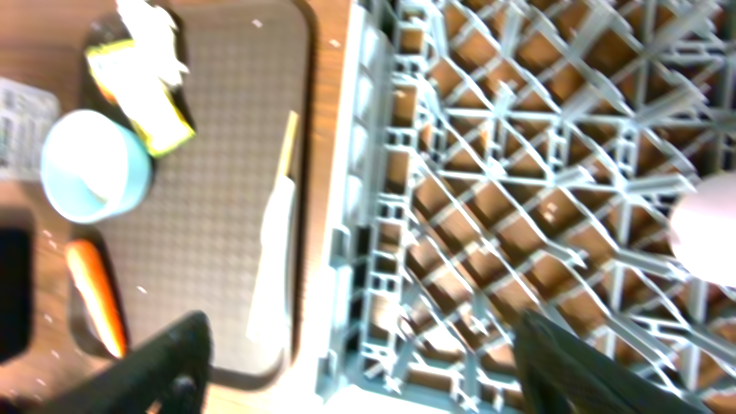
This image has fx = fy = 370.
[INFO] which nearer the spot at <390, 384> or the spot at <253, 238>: the spot at <390, 384>
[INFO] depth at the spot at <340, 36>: 0.373 meters
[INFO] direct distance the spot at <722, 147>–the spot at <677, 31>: 0.092 meters
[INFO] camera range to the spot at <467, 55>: 0.335 meters
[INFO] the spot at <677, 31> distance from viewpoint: 0.275 meters
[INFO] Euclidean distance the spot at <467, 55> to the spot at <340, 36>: 0.127 meters
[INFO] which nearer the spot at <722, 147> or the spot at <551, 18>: the spot at <722, 147>
